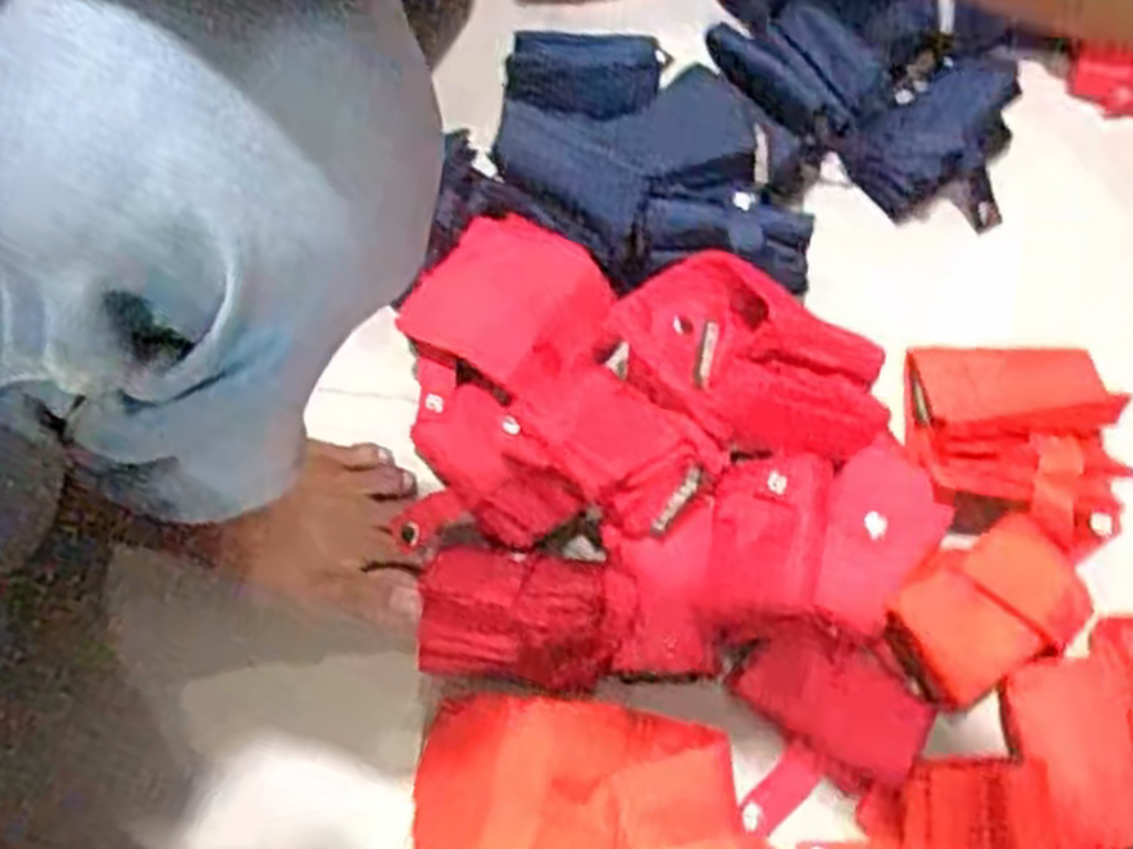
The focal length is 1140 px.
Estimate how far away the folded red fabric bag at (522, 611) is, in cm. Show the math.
Edges: (420, 600), (627, 628)
Real size ~ 10.6 cm
Size in the image = sqrt((627 - 420)**2 + (628 - 600)**2) = 209 px
Depth = focal length * real size / size in the image = 1140 * 10.6 / 209 = 57.8 cm
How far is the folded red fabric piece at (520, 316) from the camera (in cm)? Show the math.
Edges: (400, 306), (612, 305)
Real size ~ 11.7 cm
Size in the image = sqrt((612 - 400)**2 + (306 - 305)**2) = 212 px
Depth = focal length * real size / size in the image = 1140 * 11.7 / 212 = 62.9 cm
